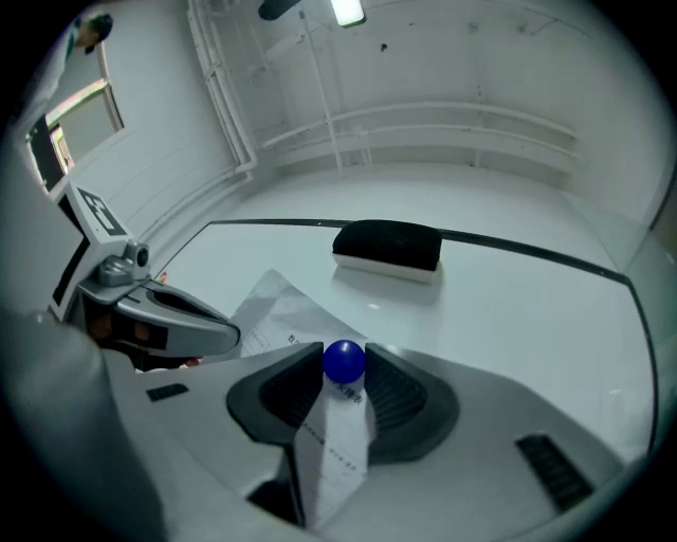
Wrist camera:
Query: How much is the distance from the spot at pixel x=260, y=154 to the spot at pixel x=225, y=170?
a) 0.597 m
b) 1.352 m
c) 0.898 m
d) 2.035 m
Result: a
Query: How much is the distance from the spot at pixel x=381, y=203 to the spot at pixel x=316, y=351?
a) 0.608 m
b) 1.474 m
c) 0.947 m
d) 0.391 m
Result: c
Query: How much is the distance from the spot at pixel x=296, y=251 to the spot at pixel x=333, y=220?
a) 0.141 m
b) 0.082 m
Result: b
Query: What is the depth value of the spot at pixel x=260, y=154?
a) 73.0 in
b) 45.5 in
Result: a
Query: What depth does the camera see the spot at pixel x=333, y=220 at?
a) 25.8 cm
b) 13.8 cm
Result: a
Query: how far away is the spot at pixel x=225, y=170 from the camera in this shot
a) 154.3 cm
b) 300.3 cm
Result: a
